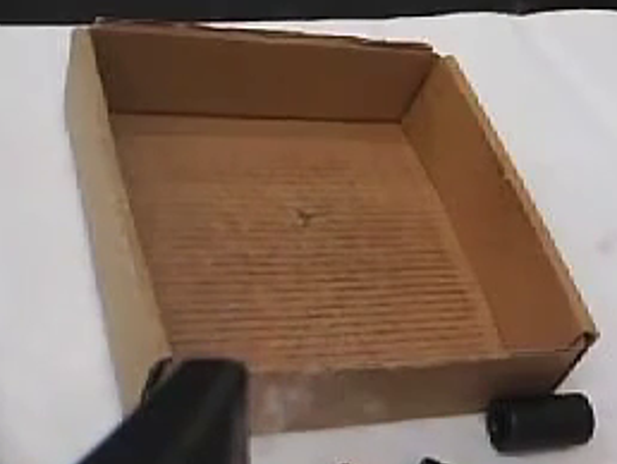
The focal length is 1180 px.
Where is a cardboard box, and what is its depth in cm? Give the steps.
Pixel: (309, 211)
Endpoints: (92, 239), (525, 193)
Span in the image = √((525 - 92)² + (239 - 193)²) = 435 px
Actual span ≈ 15.7 cm
Depth = focal length × actual span / span in the image = 1180 × 15.7 / 435 = 42.6 cm
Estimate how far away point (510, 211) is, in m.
0.445
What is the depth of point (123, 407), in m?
0.354
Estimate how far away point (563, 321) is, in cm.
41.1
